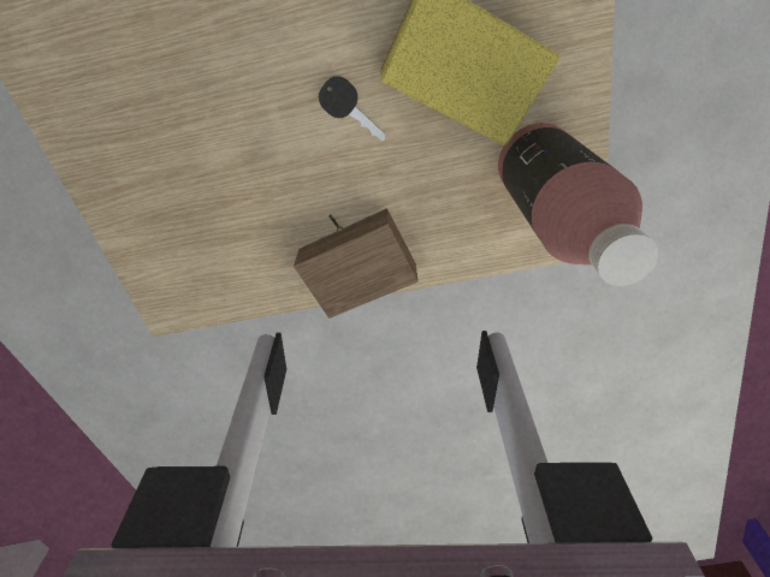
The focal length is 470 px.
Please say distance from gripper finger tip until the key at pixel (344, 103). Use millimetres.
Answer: 279 mm
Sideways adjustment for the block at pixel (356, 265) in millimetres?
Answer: 20 mm to the left
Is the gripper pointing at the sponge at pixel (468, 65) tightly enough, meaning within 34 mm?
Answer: no
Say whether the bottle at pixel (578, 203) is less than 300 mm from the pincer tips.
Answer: yes
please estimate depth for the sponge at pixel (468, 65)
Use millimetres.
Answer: 315 mm
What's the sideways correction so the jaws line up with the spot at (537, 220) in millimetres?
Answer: 96 mm to the right
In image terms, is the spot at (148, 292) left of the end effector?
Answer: yes
